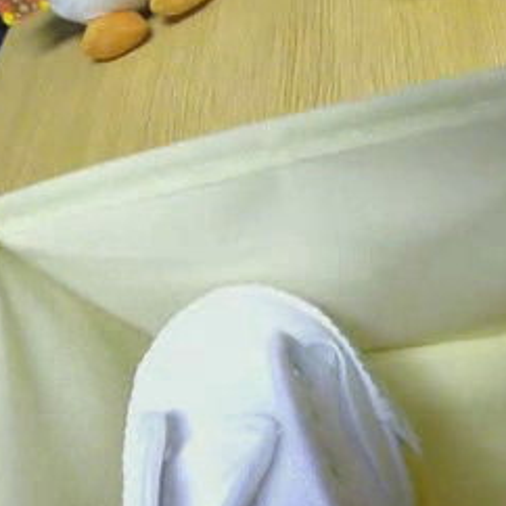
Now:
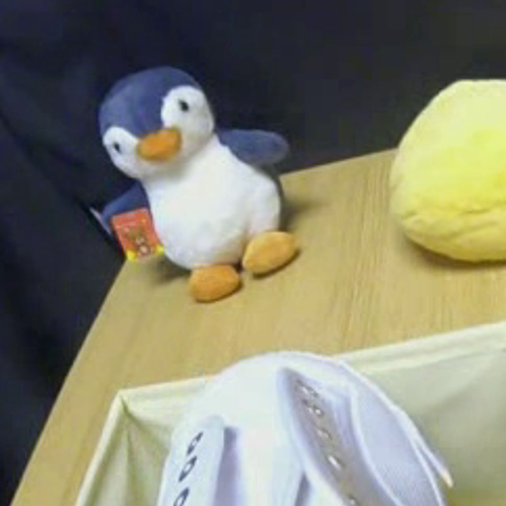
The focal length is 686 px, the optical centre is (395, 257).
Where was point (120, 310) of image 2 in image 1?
[4, 87]
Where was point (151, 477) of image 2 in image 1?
[40, 328]
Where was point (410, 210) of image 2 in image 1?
out of view
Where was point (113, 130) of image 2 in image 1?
out of view
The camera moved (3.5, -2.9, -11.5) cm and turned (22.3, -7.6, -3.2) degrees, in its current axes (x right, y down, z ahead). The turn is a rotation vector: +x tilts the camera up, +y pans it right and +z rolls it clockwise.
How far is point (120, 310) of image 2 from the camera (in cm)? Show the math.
Same point in image 1: (4, 87)
Lens distortion: too large to triangulate
Depth ≈ 62.0 cm
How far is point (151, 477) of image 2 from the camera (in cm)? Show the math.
Same point in image 1: (40, 328)
Lens distortion: too large to triangulate
Depth ≈ 27.9 cm
